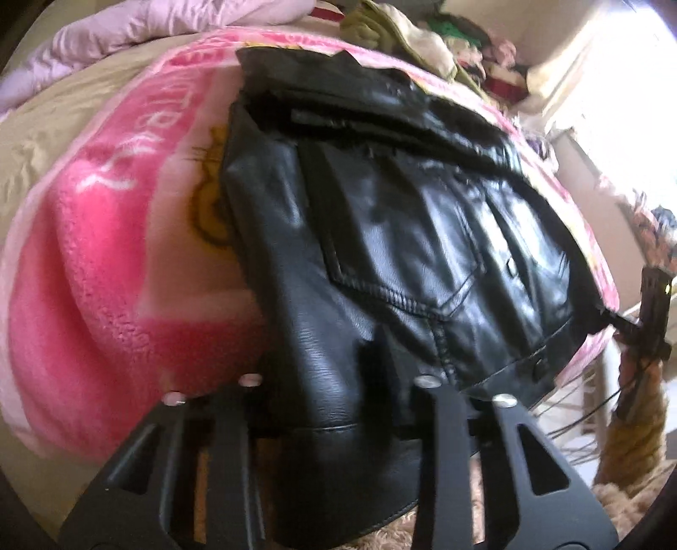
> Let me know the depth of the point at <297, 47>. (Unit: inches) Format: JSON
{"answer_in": 15.3}
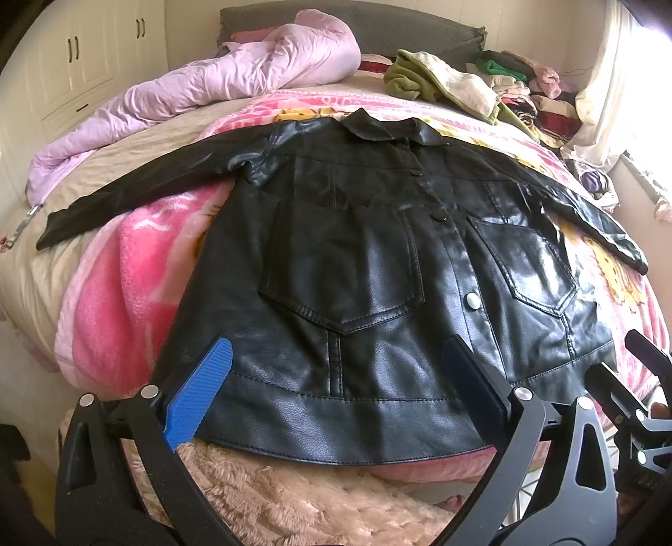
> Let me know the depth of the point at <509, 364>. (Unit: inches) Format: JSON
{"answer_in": 6.5}
